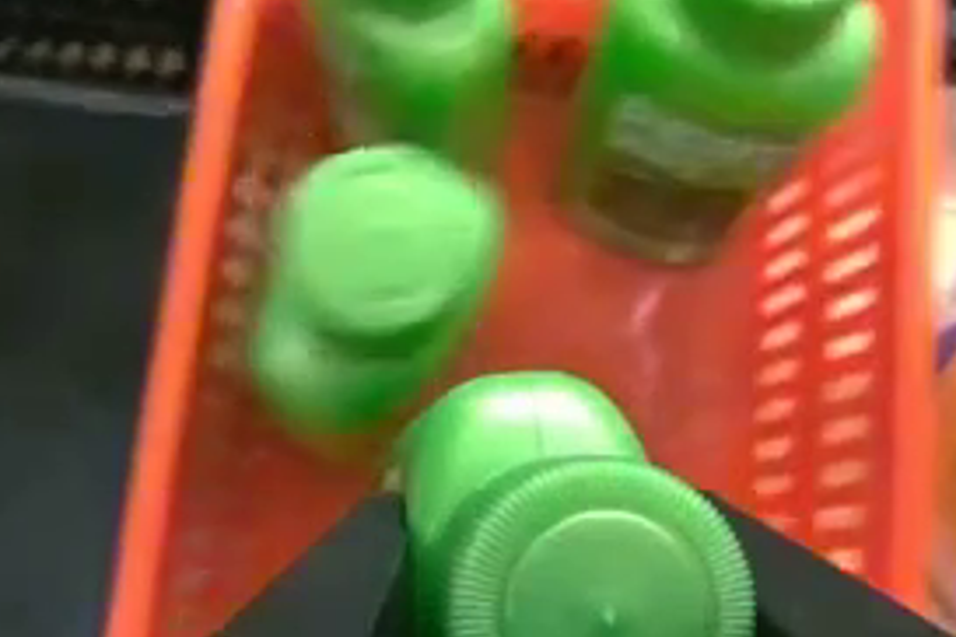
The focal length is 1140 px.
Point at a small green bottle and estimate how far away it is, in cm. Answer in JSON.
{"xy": [393, 225], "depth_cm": 12.9}
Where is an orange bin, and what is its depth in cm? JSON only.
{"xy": [758, 355], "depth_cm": 21.7}
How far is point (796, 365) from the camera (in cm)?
20.2
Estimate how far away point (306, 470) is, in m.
0.210
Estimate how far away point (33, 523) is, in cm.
21.2
